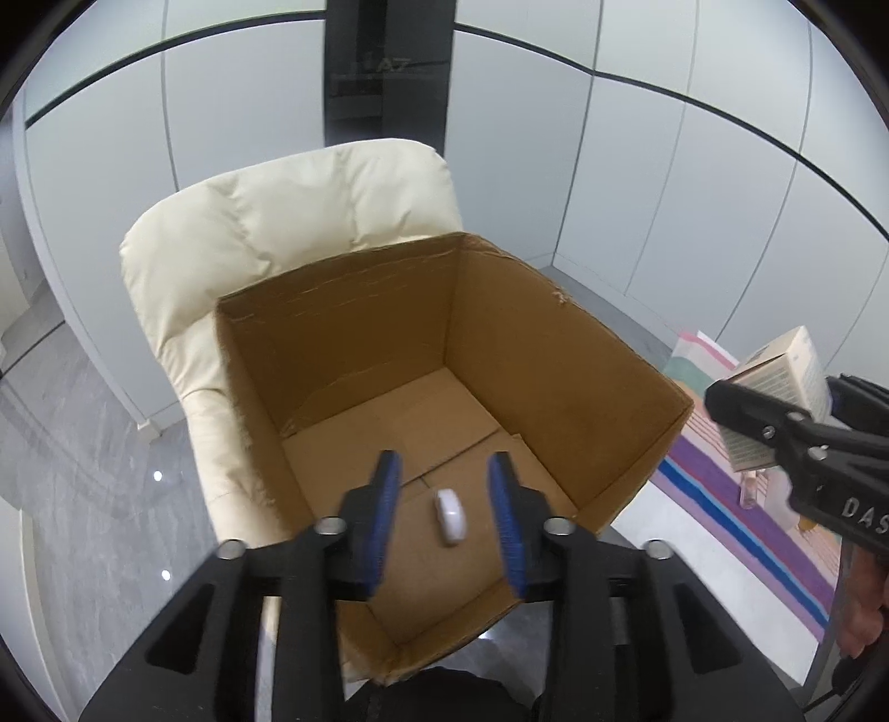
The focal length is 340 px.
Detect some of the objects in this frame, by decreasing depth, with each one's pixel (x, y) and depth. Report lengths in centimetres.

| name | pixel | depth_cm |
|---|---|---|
| brown cardboard box | [448, 353] | 48.6 |
| small white bottle | [450, 511] | 33.2 |
| cream cushioned chair | [212, 239] | 32.8 |

